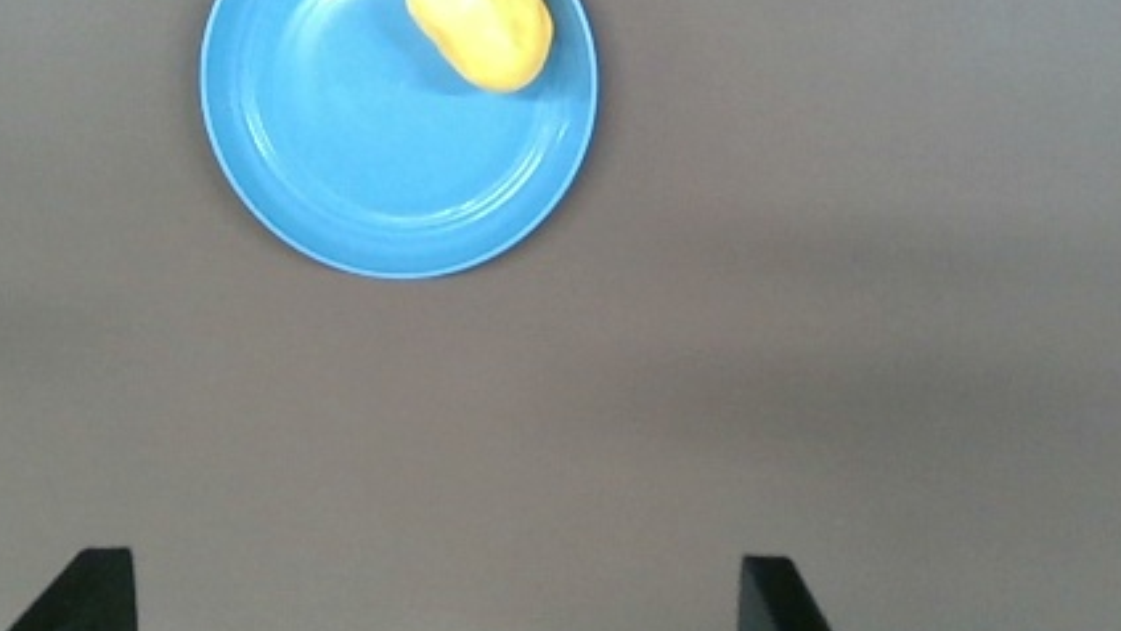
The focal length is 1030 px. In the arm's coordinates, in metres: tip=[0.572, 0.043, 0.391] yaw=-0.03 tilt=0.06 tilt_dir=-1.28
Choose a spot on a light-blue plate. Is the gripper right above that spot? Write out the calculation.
Light-blue plate: pixel (393, 171)
Where the gripper would land: (474, 191)
Error right in the picture: about -0.042 m
Error up in the picture: about 0.012 m
Picture right, in the arm's axes = (cos(yaw), sin(yaw)) = (cos(-0.03), sin(-0.03)) = (1.000, -0.030)
Picture up, in the arm's axes = (-sin(yaw), cos(yaw)) = (0.030, 1.000)
Move = error right * picture right + error up * picture up = -0.042 * (1.000, -0.030) + 0.012 * (0.030, 1.000) = (-0.042, 0.013) m
Goal = tip + move = (0.572, 0.043) + (-0.042, 0.013) = (0.530, 0.056) m
Distance to move = sqrt((-0.042)^2 + 0.013^2) = 0.044 m
Lined up (within 0.02 m)? 0.044 >= 0.02, so no
